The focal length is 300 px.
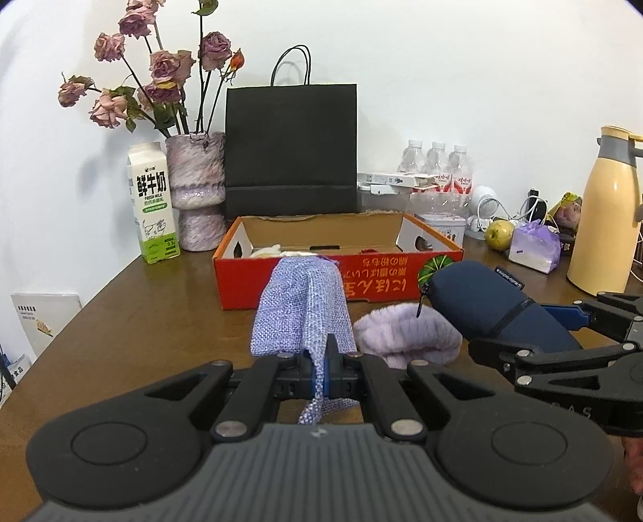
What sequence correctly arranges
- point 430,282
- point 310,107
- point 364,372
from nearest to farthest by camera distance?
point 364,372 → point 430,282 → point 310,107

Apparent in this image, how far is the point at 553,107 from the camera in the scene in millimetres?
610

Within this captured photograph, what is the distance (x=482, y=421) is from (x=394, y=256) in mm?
319

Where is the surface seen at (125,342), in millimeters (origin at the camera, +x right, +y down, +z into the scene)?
(-232, 90, 297)

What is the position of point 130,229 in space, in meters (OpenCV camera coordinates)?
(-0.491, -0.098, 0.661)

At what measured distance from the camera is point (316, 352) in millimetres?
118

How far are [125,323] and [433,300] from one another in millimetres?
367

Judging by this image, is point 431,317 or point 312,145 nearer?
point 431,317

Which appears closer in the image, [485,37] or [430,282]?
[430,282]

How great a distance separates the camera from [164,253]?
1.777 feet

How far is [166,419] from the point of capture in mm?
56

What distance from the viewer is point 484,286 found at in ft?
0.625

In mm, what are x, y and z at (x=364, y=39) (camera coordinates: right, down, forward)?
(104, -531, 546)

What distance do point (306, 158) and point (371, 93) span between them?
250mm

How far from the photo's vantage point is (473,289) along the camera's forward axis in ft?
0.624

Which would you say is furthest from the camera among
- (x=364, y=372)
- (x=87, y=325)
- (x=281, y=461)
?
(x=87, y=325)

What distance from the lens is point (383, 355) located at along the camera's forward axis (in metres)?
0.260

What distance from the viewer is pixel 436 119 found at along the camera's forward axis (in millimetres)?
629

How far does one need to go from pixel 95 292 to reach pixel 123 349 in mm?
616

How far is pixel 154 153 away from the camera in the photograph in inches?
19.12

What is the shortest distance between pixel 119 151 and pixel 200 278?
1.463ft

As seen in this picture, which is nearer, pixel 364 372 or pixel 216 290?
pixel 364 372

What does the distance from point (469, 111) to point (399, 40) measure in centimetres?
25.0
